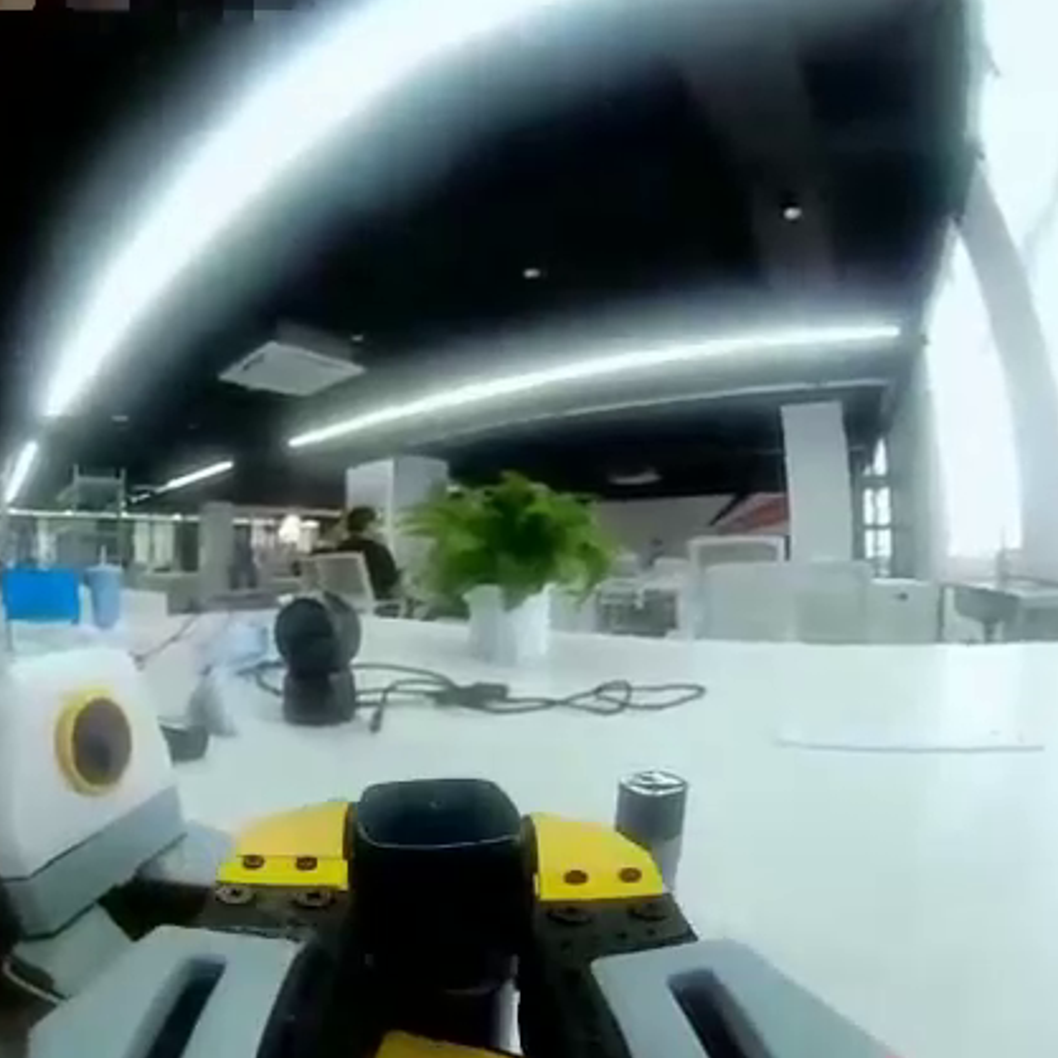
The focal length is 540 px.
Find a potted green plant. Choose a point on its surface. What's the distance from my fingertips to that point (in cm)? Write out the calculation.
Where the fingertips would meet: at (508, 773), depth ≈ 12.8 cm
Potted green plant: at (506, 544), depth ≈ 83.2 cm
Ahead = object depth - fingertip depth = 83.2 - 12.8 = 70.4 cm
Right of the fingertips ≈ 5.4 cm
Down from the fingertips ≈ -7.2 cm
Distance = sqrt(ahead^2 + right^2 + down^2) = sqrt(70.4^2 + 5.4^2 + (-7.2)^2) = 71.0 cm
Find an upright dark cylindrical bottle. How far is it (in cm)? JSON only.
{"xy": [650, 823], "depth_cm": 18.5}
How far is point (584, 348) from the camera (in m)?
3.77
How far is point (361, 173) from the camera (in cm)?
198.6
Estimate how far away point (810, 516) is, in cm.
419.3
